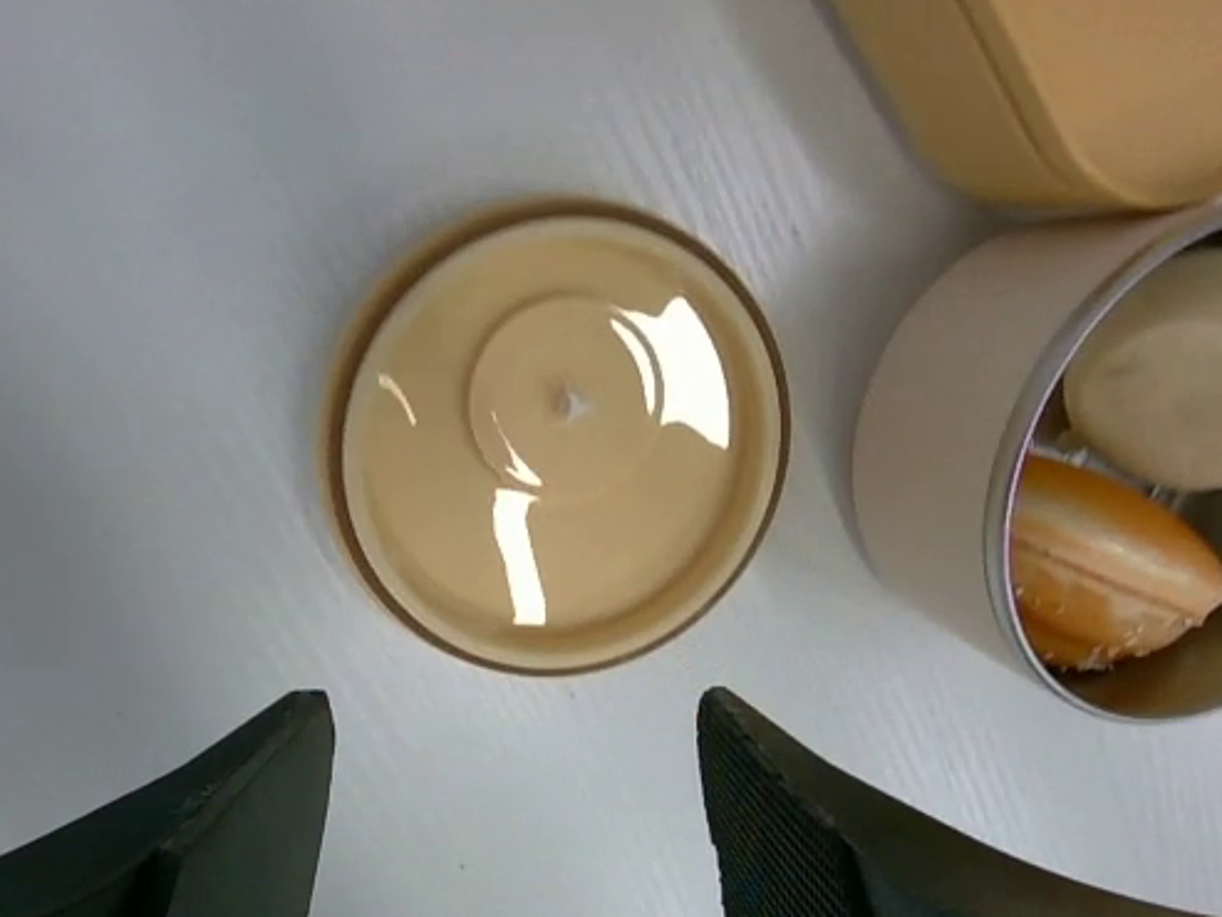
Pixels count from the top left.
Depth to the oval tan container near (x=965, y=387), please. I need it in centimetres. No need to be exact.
Around 21 cm
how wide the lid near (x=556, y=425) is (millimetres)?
Around 110 mm
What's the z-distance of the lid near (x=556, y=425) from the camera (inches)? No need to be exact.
Around 9 in
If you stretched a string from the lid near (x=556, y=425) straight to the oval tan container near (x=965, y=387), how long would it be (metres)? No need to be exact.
Around 0.09 m
